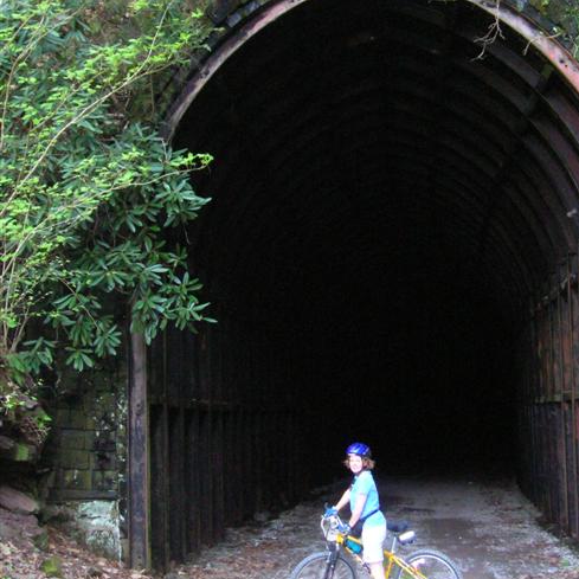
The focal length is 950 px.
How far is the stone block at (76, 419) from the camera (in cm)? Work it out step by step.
Endpoints: (61, 421), (95, 421)
Real size ≈ 34.0 cm
Apparent size = 95 - 61 = 34 px
Depth = focal length · real size / apparent size = 950 · 34.0 / 34 = 950.0 cm
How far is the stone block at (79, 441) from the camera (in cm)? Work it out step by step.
Endpoints: (60, 443), (93, 443)
Real size ≈ 33.4 cm
Apparent size = 93 - 60 = 33 px
Depth = focal length · real size / apparent size = 950 · 33.4 / 33 = 961.5 cm
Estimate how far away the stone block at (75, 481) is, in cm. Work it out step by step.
Endpoints: (62, 480), (91, 480)
Real size ≈ 28.9 cm
Apparent size = 91 - 62 = 29 px
Depth = focal length · real size / apparent size = 950 · 28.9 / 29 = 946.7 cm
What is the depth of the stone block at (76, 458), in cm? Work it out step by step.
Endpoints: (61, 459), (92, 458)
Real size ≈ 30.5 cm
Apparent size = √((92 - 61)² + (459 - 458)²) = 31 px
Depth = focal length · real size / apparent size = 950 · 30.5 / 31 = 934.7 cm
